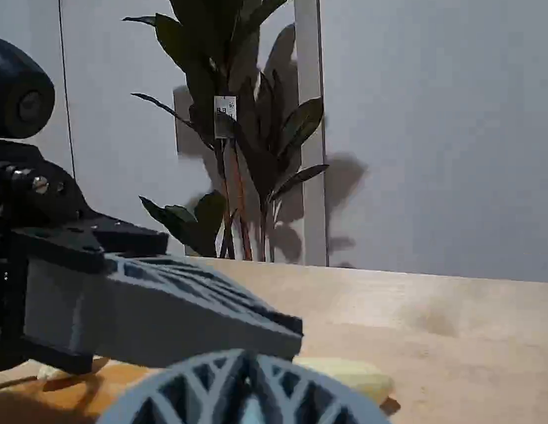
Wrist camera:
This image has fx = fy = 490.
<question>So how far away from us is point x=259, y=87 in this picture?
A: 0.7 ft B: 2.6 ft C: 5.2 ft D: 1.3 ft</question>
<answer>C</answer>
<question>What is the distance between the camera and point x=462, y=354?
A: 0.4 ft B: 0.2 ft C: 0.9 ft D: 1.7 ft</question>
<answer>C</answer>
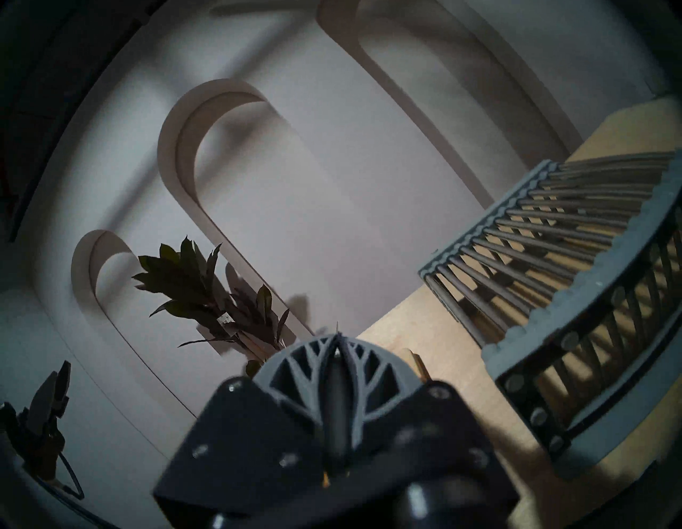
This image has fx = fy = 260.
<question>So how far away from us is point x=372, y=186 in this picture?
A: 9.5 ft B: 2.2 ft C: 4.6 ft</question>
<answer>C</answer>
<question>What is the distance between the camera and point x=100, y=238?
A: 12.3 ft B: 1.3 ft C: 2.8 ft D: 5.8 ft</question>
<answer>D</answer>
